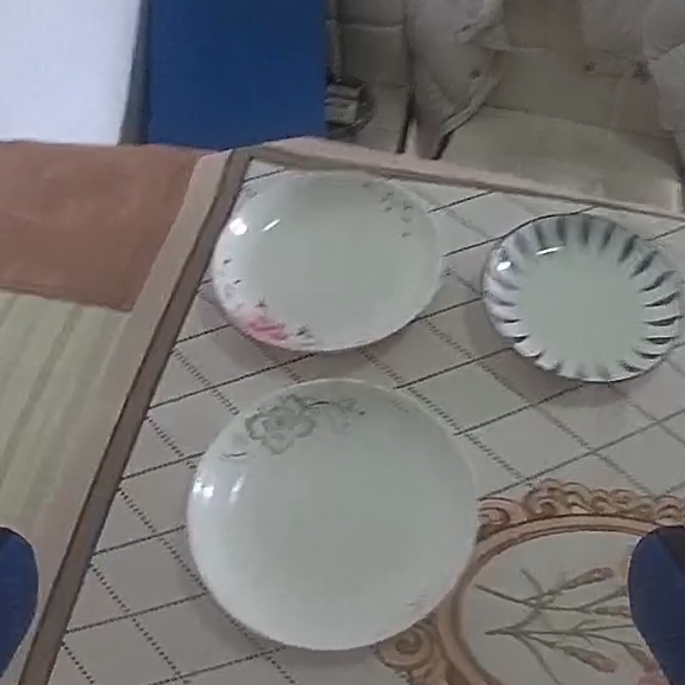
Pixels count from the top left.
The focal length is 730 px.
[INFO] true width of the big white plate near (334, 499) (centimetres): 21.7
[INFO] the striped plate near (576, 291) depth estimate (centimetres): 62.8
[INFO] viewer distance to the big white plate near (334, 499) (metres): 0.536
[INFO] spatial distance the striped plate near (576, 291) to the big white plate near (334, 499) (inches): 11.3
